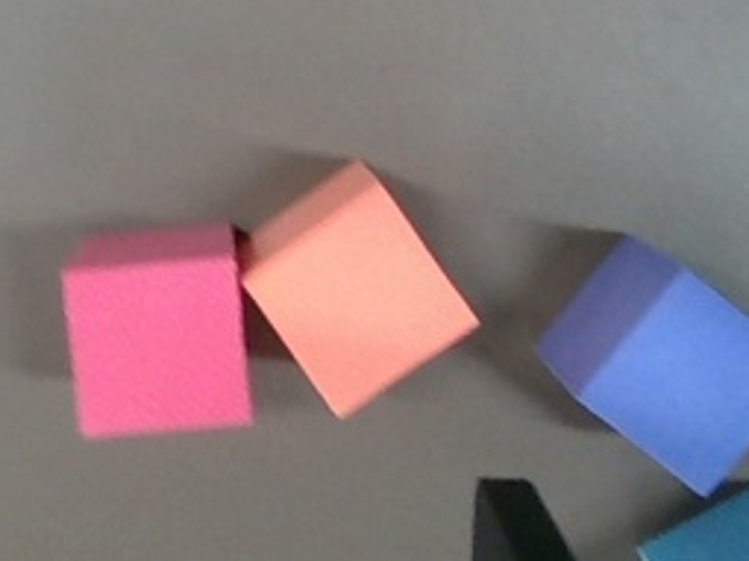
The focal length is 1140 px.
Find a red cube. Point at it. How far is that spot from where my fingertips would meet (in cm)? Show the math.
Where the fingertips would meet: at (137, 542), depth ≈ 16.4 cm
Red cube: at (157, 330), depth ≈ 39.7 cm
Forward = object depth − fingertip depth = 39.7 − 16.4 = 23.3 cm
Right of the fingertips ≈ -0.8 cm
Down from the fingertips ≈ 1.4 cm
Distance = √(forward² + right² + down²) = √(23.3² + (-0.8)² + 1.4²) = 23.4 cm
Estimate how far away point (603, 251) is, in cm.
45.5
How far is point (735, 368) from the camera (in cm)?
39.8
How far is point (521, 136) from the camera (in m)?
0.451
